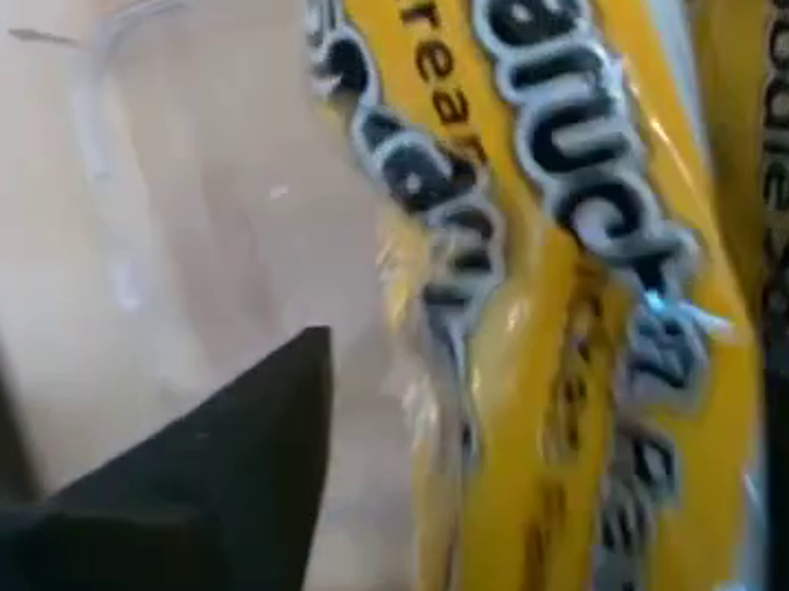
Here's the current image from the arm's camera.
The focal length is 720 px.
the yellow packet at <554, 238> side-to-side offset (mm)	4 to the right
